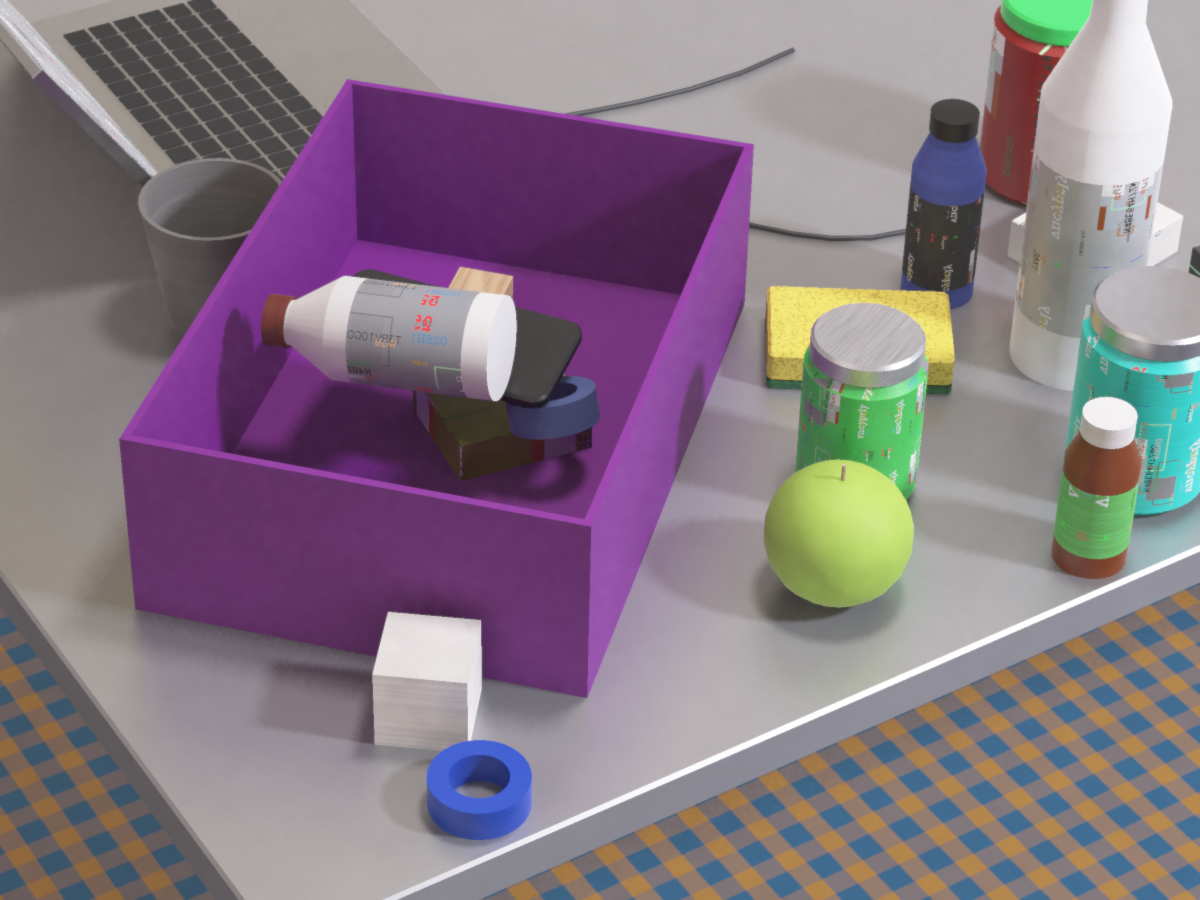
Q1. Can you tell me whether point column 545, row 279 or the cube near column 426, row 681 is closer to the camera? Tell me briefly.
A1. Should be the cube near column 426, row 681.

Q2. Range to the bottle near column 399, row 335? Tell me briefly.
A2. I'd say 1.76 m.

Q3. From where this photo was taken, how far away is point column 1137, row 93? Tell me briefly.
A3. It's roughly 1.81 m from the lens.

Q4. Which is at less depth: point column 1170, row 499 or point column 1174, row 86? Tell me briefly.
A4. Point column 1170, row 499 is closer.

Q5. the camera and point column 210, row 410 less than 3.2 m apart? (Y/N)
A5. Y

